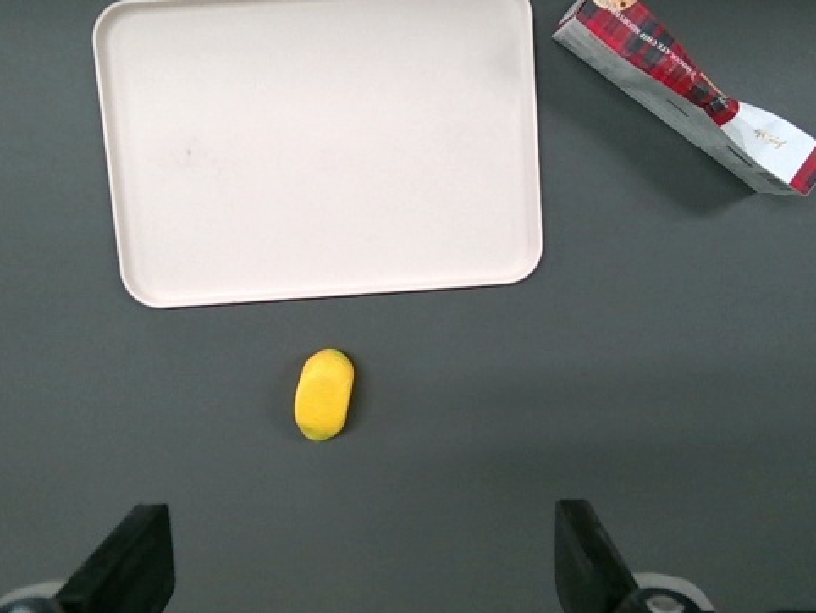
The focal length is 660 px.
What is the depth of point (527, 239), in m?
0.595
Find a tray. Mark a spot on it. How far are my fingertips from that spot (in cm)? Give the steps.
Where the fingertips would meet: at (357, 503), depth ≈ 16.3 cm
Tray: at (319, 134), depth ≈ 58.7 cm
Ahead = object depth - fingertip depth = 58.7 - 16.3 = 42.4 cm
Right of the fingertips ≈ -6.6 cm
Down from the fingertips ≈ -19.4 cm
Straight-line distance = √(ahead² + right² + down²) = √(42.4² + (-6.6)² + (-19.4)²) = 47.1 cm
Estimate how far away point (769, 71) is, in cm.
57.5
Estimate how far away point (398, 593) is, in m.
0.629
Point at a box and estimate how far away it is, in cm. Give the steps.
Position in the image: (688, 82)
Opposite edges: (576, 4), (814, 184)
Span in the image = √((814 - 576)² + (184 - 4)²) = 298 px
Physical span ≈ 22.8 cm
Depth = focal length × physical span / span in the image = 660 × 22.8 / 298 = 50.5 cm
